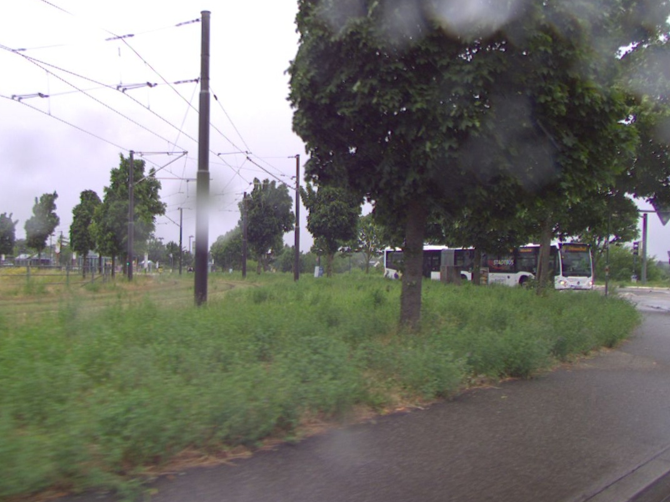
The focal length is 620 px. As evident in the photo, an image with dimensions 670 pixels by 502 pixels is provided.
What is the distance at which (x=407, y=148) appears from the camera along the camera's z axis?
347 inches

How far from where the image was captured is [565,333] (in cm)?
780

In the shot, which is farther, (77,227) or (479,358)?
(77,227)

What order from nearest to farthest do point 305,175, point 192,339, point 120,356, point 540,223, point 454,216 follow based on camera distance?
point 120,356, point 192,339, point 305,175, point 454,216, point 540,223

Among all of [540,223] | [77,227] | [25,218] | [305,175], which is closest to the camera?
[305,175]

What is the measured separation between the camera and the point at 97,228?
39267 mm

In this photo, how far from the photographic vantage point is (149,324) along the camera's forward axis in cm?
815

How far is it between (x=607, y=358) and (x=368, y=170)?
3991 millimetres

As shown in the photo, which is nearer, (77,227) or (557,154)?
(557,154)

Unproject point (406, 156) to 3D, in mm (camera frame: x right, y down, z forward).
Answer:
(948, -1253, 8853)

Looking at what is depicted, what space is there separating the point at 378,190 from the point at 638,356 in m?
4.21

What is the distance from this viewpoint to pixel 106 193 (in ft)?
128

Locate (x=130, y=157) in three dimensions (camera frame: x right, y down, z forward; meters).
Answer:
(-13.58, -6.07, 39.82)

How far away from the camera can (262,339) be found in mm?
7398

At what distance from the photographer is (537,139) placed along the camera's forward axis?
8.49m

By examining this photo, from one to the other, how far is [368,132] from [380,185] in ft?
3.17

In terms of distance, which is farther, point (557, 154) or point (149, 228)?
point (149, 228)

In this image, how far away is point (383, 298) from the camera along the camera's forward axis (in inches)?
616

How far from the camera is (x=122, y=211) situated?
1514 inches

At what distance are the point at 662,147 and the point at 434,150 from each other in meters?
11.4

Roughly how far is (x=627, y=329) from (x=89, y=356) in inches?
378

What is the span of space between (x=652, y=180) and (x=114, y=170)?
31.9 metres

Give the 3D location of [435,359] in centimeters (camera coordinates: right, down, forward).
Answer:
(104, 110, 682)
